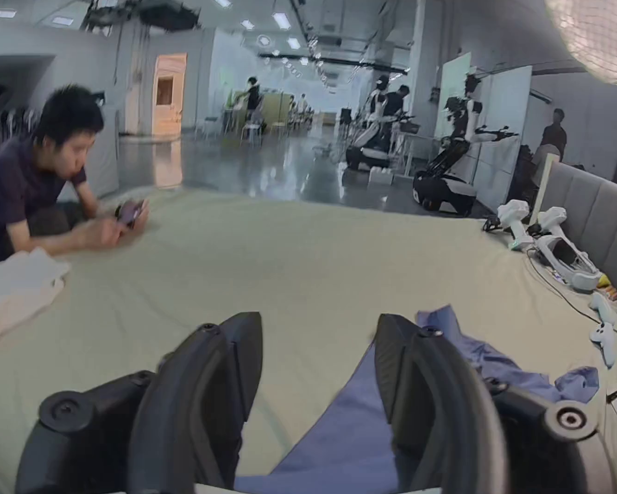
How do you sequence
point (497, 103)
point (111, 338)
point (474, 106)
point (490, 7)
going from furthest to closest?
point (490, 7) > point (497, 103) > point (474, 106) > point (111, 338)

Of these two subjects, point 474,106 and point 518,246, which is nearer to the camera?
point 518,246

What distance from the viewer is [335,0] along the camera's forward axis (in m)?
4.819

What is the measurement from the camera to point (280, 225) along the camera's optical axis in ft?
2.728

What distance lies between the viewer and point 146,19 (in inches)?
148.86

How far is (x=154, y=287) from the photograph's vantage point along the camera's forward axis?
496 mm

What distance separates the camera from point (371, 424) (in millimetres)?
303

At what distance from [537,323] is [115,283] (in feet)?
3.158

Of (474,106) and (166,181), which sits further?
(166,181)

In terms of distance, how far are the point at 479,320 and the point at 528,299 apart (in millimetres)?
227

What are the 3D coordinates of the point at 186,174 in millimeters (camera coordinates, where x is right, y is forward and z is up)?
(-1579, 3055, 883)

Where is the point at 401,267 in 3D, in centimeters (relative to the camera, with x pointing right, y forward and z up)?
(24.6, 66.9, -5.9)

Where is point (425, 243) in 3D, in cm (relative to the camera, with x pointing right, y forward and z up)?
(38.3, 80.7, 0.3)

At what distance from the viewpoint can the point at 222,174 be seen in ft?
10.356

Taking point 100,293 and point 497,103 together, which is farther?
point 497,103

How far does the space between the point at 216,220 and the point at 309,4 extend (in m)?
7.690

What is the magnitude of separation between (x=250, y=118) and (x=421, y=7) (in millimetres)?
4851

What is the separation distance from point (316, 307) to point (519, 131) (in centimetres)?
286.2

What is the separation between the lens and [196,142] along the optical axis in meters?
4.978

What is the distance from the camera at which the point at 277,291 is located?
543 millimetres

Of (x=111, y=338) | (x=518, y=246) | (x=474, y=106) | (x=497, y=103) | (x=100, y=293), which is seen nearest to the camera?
(x=111, y=338)

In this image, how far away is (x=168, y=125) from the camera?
589.0cm

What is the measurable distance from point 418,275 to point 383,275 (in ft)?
0.323
